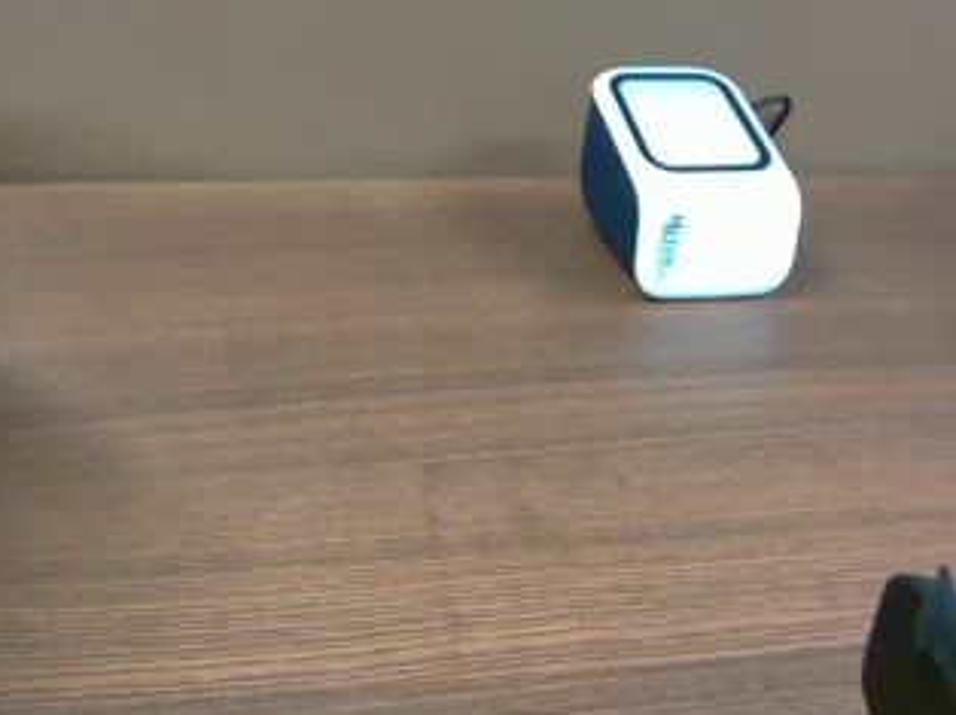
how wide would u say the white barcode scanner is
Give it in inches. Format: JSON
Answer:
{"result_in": 4.4}
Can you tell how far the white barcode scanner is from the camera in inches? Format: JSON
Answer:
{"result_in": 19.8}
